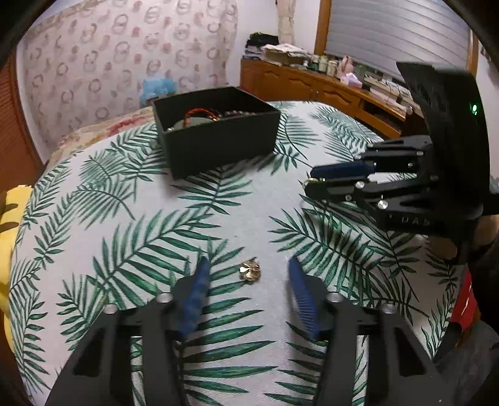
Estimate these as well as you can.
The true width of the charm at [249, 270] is 0.016 meters.
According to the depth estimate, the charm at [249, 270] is 0.131 meters from the camera.
